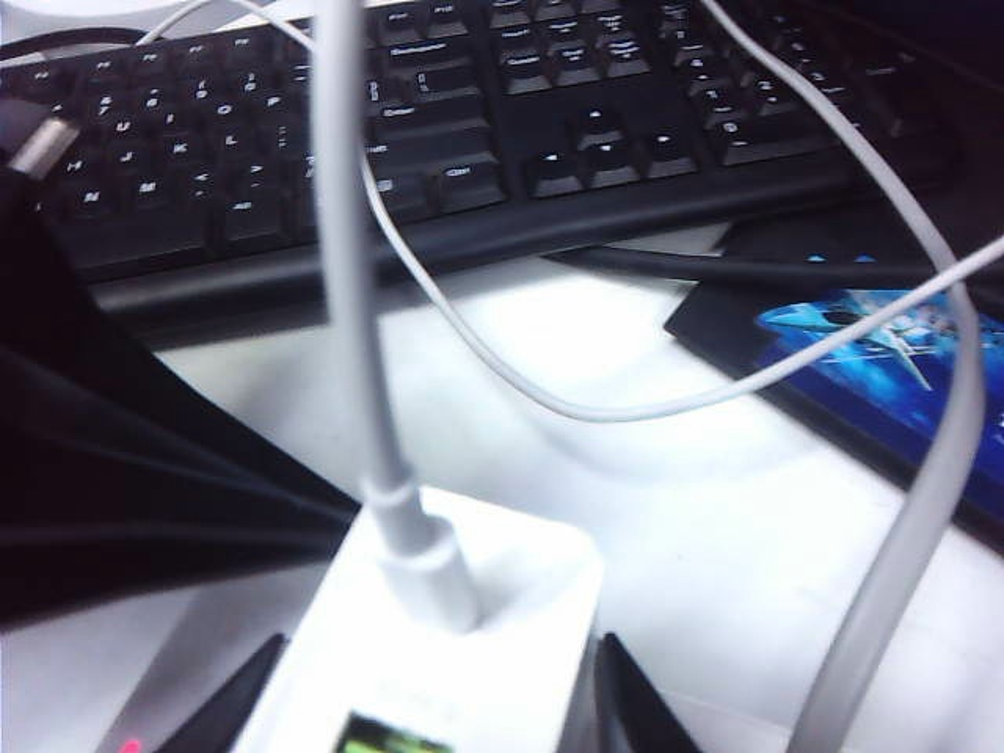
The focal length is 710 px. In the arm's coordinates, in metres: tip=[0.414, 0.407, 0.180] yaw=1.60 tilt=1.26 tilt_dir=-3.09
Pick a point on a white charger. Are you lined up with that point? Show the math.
White charger: pixel (457, 661)
Going straight down, the gripper lands at: (444, 652)
Offset right in the picture ~ 0.003 m
Offset up in the picture ~ -0.006 m
Picture right, in the arm's axes = (cos(yaw), sin(yaw)) = (cos(1.60), sin(1.60)) = (-0.029, 1.000)
Picture up, in the arm's axes = (-sin(yaw), cos(yaw)) = (-1.000, -0.029)
Move = offset right * picture right + offset up * picture up = 0.003 * (-0.029, 1.000) + (-0.006) * (-1.000, -0.029) = (0.006, 0.003) m
Target = tip + move = (0.414, 0.407) + (0.006, 0.003) = (0.420, 0.410) m
Distance to move = sqrt(0.006**2 + 0.003**2) = 0.007 m
Lined up (within 0.02 m)? 0.007 < 0.02, so yes
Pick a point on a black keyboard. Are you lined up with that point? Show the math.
Black keyboard: pixel (472, 127)
Going straight down, the gripper lands at: (444, 652)
Offset right in the picture ~ -0.011 m, ignoring height (the point only appears right of the landing spot because of the viewpoint)
Offset up in the picture ~ 0.195 m
Picture right, in the arm's axes = (cos(yaw), sin(yaw)) = (cos(1.60), sin(1.60)) = (-0.029, 1.000)
Picture up, in the arm's axes = (-sin(yaw), cos(yaw)) = (-1.000, -0.029)
Move = offset right * picture right + offset up * picture up = -0.011 * (-0.029, 1.000) + 0.195 * (-1.000, -0.029) = (-0.195, -0.017) m
Target = tip + move = (0.414, 0.407) + (-0.195, -0.017) = (0.219, 0.390) m
Distance to move = sqrt((-0.195)**2 + (-0.017)**2) = 0.196 m
Lined up (within 0.02 m)? 0.196 >= 0.02, so no
